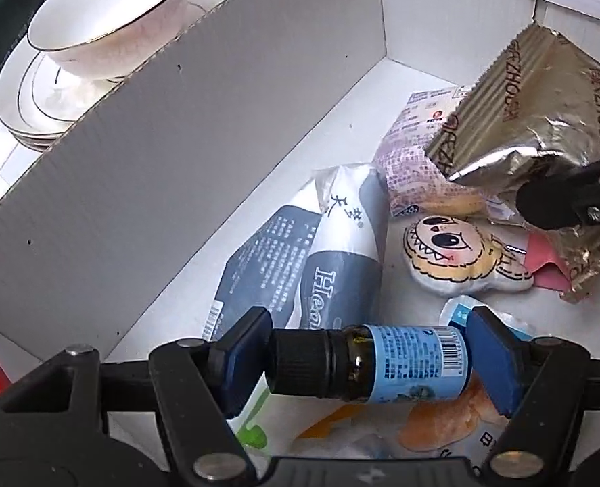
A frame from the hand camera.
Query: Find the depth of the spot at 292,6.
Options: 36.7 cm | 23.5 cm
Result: 23.5 cm
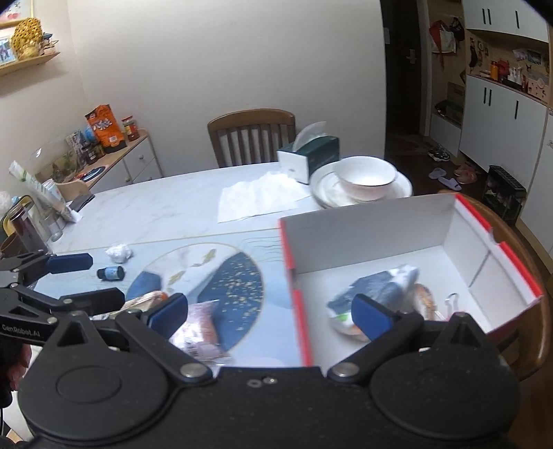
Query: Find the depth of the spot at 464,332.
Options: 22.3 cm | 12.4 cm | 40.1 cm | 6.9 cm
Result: 6.9 cm
